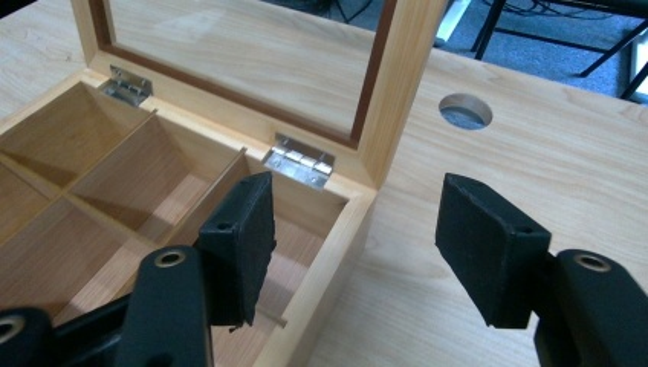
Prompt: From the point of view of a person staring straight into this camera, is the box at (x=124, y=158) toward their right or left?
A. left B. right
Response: B

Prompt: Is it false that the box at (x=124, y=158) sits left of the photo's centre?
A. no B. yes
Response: A

